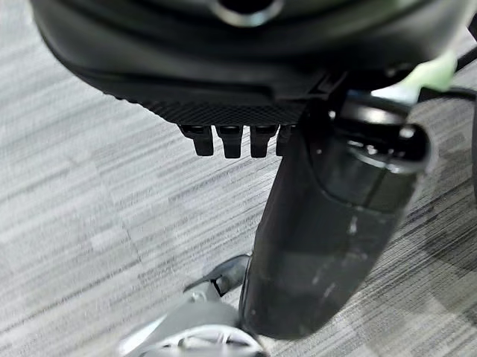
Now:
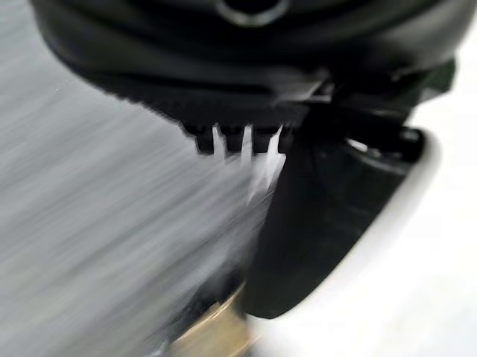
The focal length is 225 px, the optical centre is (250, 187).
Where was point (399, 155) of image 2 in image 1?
on the gripper
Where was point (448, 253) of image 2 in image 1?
out of view
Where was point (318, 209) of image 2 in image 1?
on the gripper
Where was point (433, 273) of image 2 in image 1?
out of view
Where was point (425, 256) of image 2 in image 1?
out of view
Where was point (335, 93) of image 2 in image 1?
on the gripper
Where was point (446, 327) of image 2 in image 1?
out of view
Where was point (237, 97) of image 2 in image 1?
on the gripper
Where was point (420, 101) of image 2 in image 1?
on the gripper
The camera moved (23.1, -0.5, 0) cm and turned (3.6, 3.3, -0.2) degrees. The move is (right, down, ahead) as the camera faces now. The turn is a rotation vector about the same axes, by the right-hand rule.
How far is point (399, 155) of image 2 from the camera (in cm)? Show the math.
In image 1: it moves with the camera, so can't triangulate
Depth by eye ≈ 5.5 cm
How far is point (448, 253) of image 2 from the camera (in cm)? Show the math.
In image 1: out of view, so can't triangulate
Depth by eye ≈ 27.4 cm
